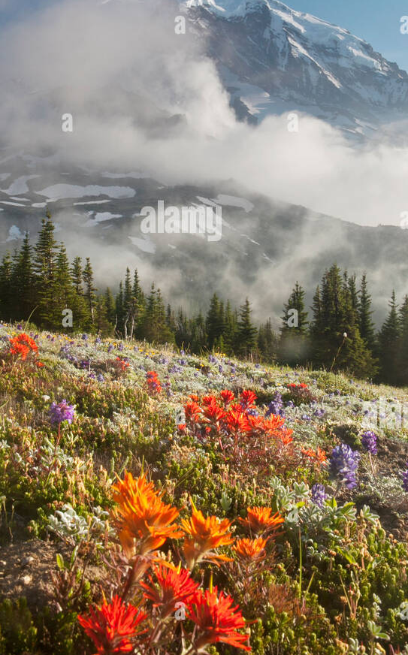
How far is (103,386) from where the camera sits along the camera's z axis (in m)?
7.18

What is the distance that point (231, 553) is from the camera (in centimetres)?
352

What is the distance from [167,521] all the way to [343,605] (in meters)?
2.29

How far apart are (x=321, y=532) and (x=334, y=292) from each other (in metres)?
54.3

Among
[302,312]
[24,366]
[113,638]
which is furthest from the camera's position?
[302,312]

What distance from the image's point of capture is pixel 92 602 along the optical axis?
279 centimetres

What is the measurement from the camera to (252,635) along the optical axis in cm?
308

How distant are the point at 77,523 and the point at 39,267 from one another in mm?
38168

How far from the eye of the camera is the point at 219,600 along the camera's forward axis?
2255 mm

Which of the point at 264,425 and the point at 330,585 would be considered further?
the point at 264,425

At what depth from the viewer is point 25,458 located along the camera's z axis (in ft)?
13.8

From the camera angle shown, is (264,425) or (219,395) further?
(219,395)

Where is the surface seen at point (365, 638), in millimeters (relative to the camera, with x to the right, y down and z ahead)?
(1076, 2058, 3469)

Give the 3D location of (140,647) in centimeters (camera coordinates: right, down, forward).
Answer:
(-29, 141, 227)

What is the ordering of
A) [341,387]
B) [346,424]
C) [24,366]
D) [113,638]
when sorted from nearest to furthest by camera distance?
1. [113,638]
2. [24,366]
3. [346,424]
4. [341,387]

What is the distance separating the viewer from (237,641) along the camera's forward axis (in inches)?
83.8

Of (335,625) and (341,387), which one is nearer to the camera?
(335,625)

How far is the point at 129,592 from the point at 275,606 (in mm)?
1336

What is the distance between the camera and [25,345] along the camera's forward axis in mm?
7388

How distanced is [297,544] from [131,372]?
5500 mm

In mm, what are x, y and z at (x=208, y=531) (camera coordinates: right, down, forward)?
(14, 964, 2361)

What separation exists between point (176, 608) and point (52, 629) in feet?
2.80

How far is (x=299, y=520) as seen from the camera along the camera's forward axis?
432 cm
